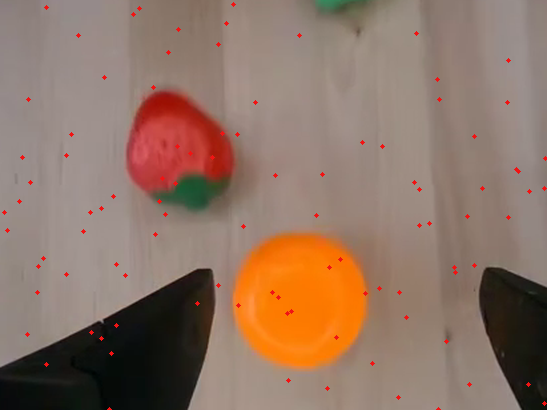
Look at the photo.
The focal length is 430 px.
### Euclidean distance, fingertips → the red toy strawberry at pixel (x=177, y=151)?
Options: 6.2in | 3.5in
3.5in

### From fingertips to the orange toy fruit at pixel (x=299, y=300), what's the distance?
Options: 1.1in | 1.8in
1.8in

